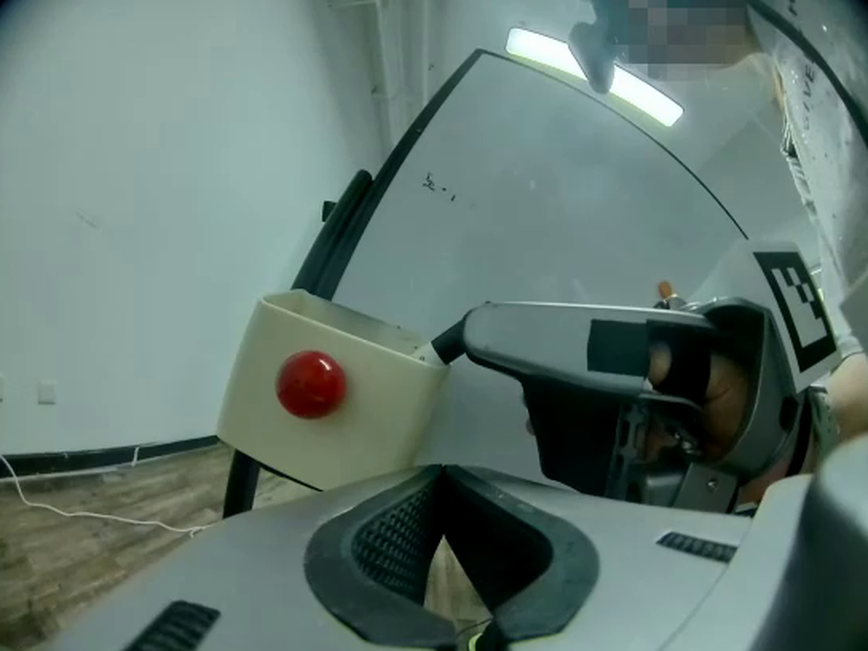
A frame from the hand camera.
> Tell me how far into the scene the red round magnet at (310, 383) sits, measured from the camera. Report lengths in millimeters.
91mm.
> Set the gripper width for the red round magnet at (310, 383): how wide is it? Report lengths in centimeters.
3.0cm.
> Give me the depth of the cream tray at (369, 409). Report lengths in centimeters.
11.1cm.
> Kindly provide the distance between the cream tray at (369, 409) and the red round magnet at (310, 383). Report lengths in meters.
0.031m.
